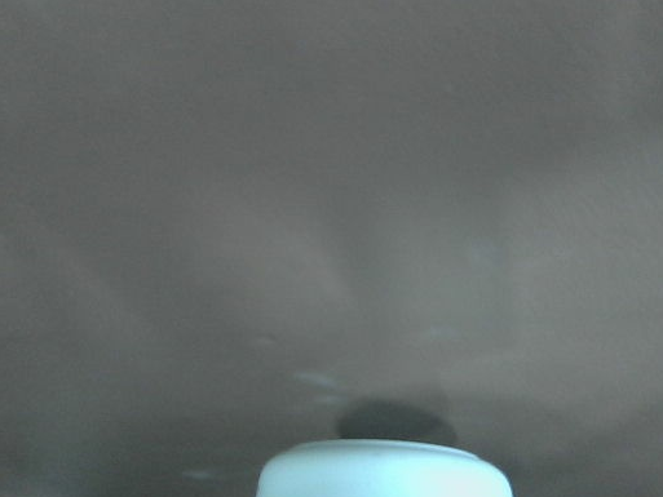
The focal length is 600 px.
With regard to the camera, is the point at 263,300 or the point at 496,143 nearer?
the point at 496,143

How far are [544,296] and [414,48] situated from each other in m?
0.055

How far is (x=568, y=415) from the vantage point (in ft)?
0.465

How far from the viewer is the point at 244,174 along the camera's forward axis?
8.8 cm

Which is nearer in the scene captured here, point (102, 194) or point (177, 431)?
point (102, 194)

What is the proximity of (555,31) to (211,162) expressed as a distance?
0.155 ft

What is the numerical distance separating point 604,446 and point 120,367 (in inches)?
4.87

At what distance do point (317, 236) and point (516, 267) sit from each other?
0.110 feet

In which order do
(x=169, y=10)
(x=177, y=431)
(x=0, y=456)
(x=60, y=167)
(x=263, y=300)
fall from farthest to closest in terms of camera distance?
1. (x=0, y=456)
2. (x=177, y=431)
3. (x=263, y=300)
4. (x=60, y=167)
5. (x=169, y=10)

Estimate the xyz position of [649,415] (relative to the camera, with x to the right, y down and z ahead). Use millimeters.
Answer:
(74, 39, 139)

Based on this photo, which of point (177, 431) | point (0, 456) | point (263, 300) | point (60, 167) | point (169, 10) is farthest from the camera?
point (0, 456)

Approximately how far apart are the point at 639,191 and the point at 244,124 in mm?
55

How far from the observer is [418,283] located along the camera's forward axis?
105mm

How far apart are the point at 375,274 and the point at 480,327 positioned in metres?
0.026

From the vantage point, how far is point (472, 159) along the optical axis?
0.082 m

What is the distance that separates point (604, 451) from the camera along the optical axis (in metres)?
0.157

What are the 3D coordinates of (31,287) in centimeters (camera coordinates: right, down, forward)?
(-5.8, 0.8, 11.6)

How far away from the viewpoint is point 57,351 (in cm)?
13.7

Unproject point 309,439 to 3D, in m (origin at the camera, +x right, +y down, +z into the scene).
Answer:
(-0.006, 0.054, 0.166)

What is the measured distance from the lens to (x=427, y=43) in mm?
69

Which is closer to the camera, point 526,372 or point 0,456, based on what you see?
point 526,372

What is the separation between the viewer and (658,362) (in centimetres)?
12.0

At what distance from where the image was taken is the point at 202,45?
72 mm
